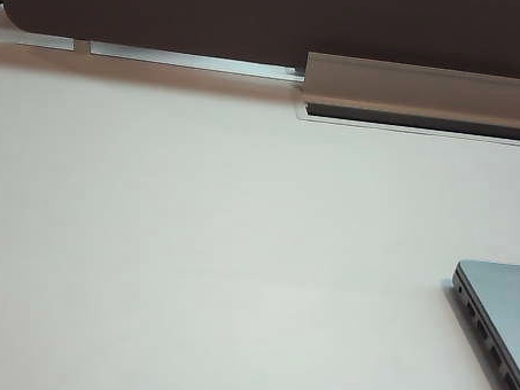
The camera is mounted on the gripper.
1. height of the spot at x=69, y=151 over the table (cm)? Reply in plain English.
Its height is 0.0 centimeters.
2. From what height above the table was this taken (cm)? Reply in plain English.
It's 22.2 centimeters up.
